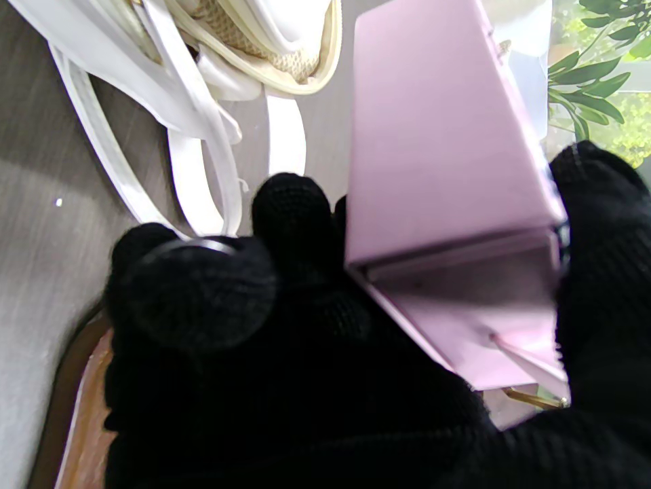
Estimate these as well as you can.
How much distance separates the camera from pixel (x=326, y=308)? 7 cm
How far away does pixel (x=15, y=269) sit from the point where this was shot? 15 cm
How far into the scene is pixel (x=87, y=356), counting from the camera? 17 cm
